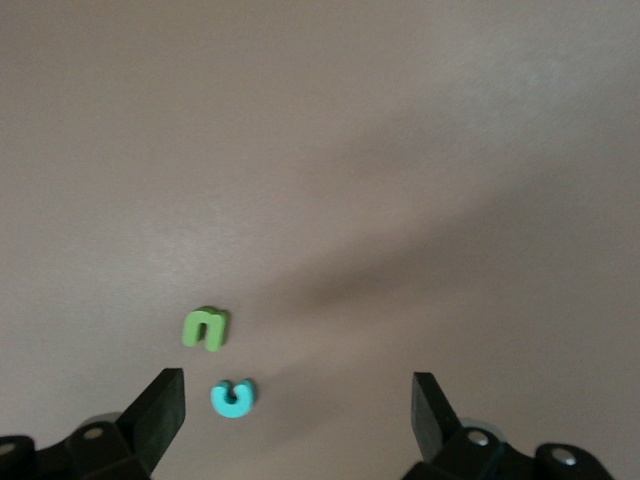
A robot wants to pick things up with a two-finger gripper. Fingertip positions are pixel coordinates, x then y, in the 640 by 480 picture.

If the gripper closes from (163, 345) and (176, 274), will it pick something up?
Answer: No

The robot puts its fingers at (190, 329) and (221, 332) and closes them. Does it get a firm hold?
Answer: No

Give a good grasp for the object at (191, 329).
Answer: [[170, 319], [242, 334]]

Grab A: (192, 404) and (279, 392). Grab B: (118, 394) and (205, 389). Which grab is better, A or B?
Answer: A

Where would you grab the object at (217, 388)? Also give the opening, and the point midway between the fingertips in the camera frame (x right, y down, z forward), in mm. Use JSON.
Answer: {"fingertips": [[199, 379], [267, 412]], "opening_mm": 48, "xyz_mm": [-57, 97, 246]}

